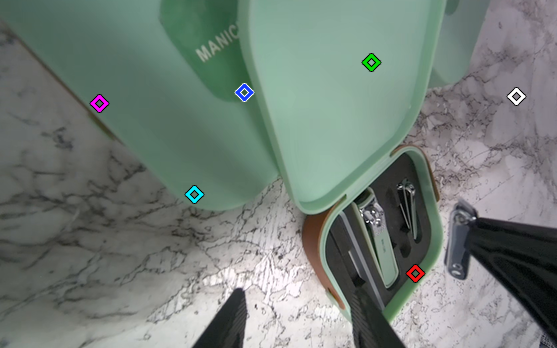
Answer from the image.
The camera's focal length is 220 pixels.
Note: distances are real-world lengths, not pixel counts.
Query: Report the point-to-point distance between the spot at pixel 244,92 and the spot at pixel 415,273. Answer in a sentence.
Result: The 3D distance between the spot at pixel 244,92 and the spot at pixel 415,273 comes to 183 mm.
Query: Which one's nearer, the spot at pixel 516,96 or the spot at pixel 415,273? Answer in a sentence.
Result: For the spot at pixel 516,96 versus the spot at pixel 415,273, closer to the camera is the spot at pixel 415,273.
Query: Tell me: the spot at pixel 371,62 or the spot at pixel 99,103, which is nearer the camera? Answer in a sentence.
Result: The spot at pixel 371,62 and the spot at pixel 99,103 differ in depth, and the closer of them is the spot at pixel 99,103.
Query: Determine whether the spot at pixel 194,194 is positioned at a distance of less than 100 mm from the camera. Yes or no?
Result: yes
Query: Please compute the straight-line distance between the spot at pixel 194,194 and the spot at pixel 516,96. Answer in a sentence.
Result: The straight-line distance between the spot at pixel 194,194 and the spot at pixel 516,96 is 359 mm.
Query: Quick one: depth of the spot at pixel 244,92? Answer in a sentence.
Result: The spot at pixel 244,92 lies at roughly 87 mm from the camera.
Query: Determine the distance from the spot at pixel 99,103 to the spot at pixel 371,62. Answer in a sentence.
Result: From the spot at pixel 99,103 to the spot at pixel 371,62 it is 99 mm.
